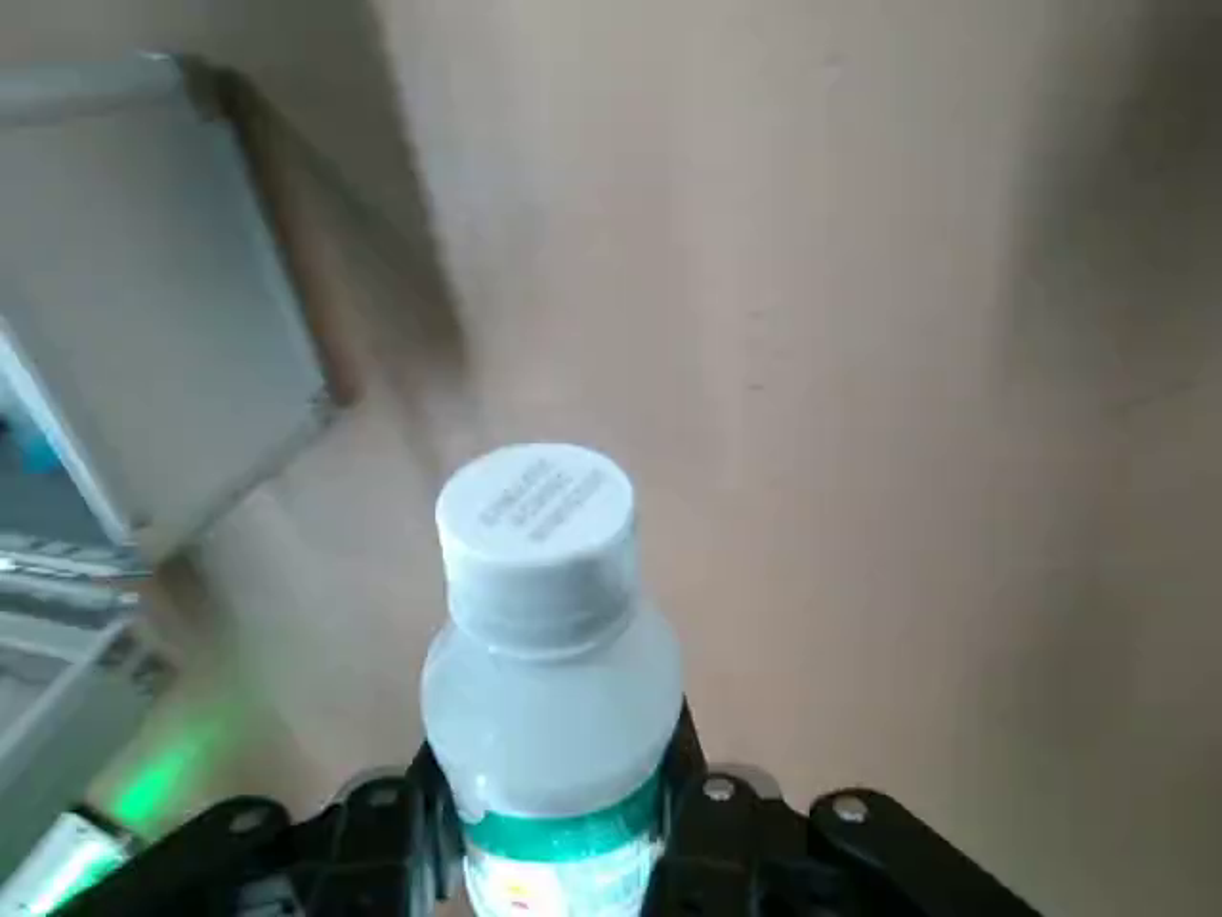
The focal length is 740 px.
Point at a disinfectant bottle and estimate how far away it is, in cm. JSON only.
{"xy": [554, 679], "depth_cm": 10.5}
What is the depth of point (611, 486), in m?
0.108
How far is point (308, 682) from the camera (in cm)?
50.8
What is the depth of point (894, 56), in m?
0.206
